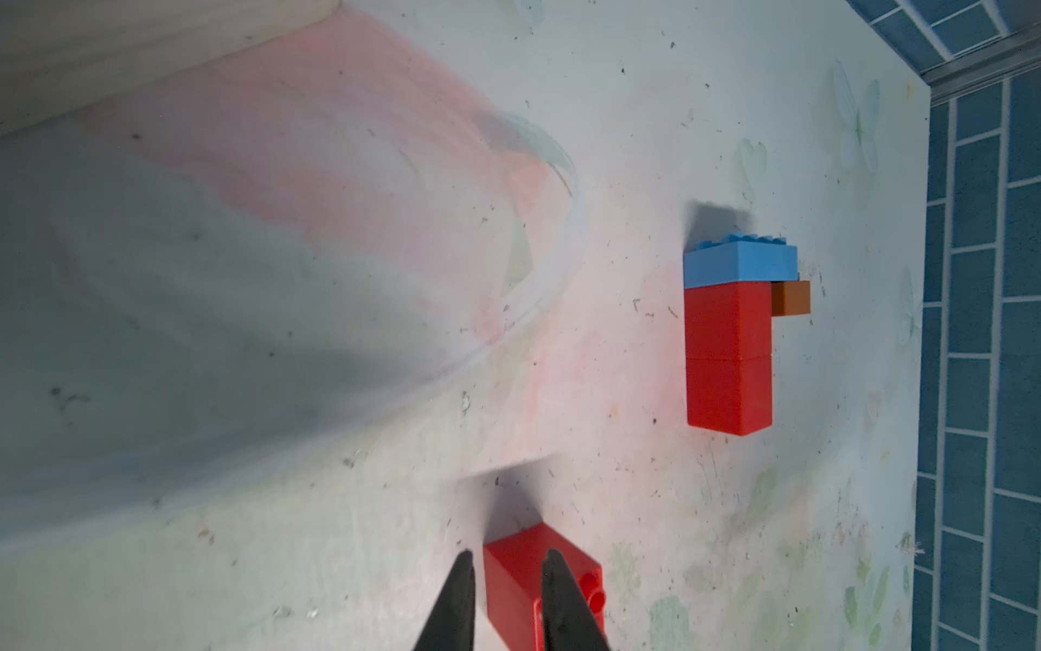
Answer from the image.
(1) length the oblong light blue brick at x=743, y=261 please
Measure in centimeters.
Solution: 6.7 centimeters
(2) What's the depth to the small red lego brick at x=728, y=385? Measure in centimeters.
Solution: 19.6 centimeters
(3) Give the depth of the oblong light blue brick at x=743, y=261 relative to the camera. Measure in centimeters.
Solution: 18.8 centimeters
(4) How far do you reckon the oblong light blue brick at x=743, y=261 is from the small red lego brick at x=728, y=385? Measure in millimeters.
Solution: 61 millimeters
